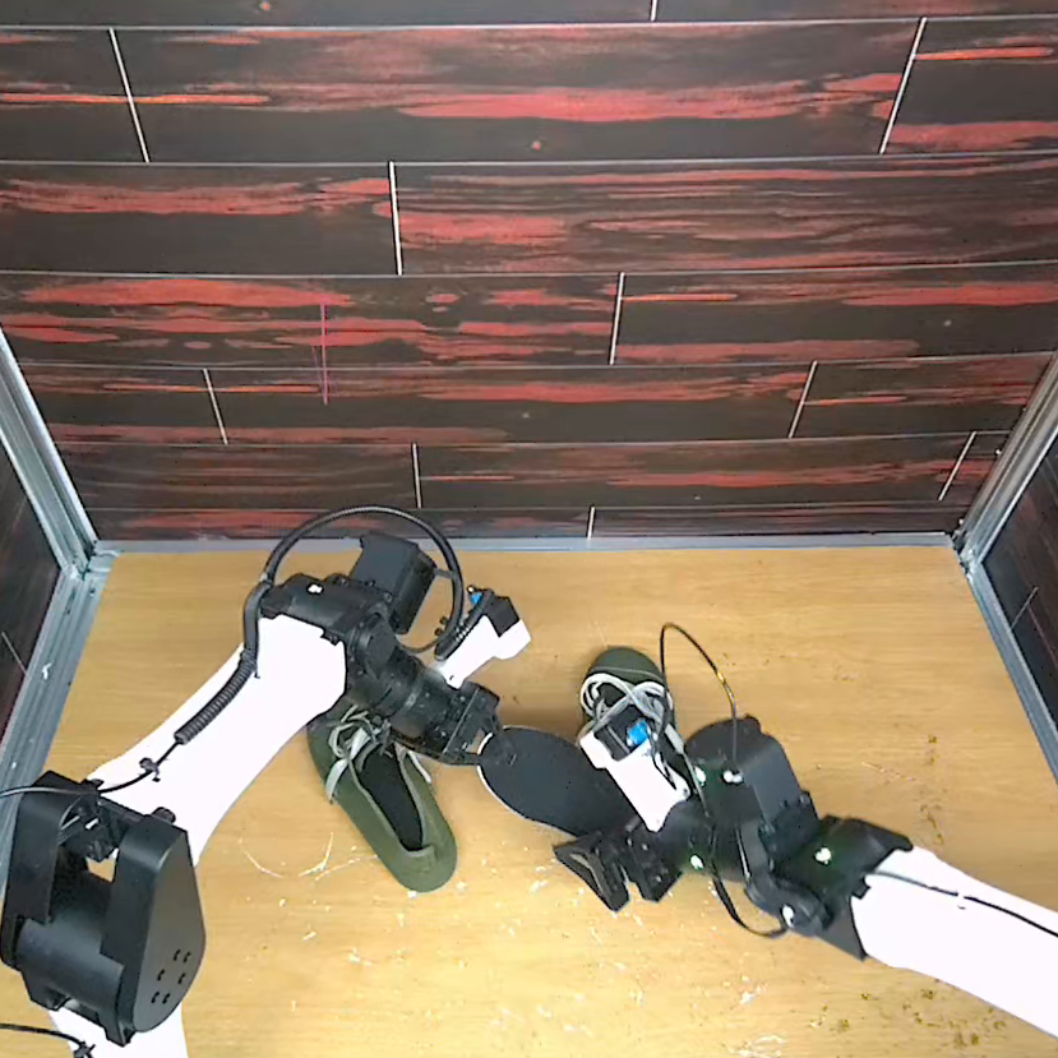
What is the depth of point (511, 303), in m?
0.97
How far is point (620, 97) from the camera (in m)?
0.82
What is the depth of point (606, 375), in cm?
103.0
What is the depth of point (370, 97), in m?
0.82
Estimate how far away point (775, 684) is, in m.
1.10
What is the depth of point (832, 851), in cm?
62.6
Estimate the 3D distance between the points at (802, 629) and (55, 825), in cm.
91.0
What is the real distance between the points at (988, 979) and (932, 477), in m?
0.81
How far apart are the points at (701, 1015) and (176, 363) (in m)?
0.86
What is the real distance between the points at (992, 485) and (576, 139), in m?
0.69
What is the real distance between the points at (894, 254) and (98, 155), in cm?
77.3
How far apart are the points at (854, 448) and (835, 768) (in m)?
0.40
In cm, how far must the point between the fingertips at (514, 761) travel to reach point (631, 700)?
18.8
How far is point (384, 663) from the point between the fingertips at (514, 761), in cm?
19.0
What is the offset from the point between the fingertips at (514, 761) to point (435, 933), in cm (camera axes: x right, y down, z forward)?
-7.3, 17.7, 8.2
